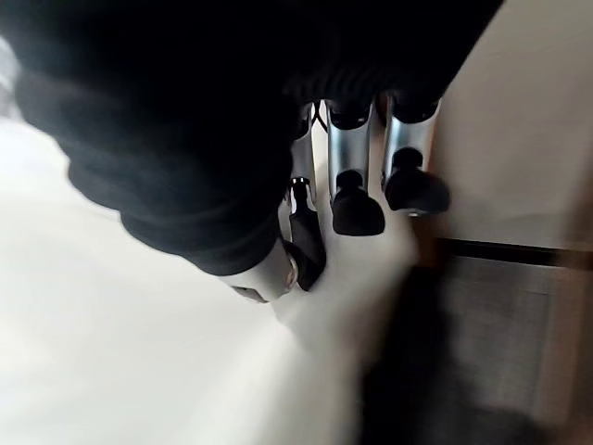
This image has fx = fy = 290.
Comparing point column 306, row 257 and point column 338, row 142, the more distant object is point column 306, row 257.
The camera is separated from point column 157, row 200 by 2.7 inches.
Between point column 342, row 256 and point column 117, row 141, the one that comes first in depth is point column 117, row 141.
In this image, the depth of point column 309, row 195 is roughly 6.7 inches.
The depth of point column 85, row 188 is 2.8 inches.
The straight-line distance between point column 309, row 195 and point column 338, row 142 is 1.7 inches.
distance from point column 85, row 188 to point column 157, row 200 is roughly 0.7 inches
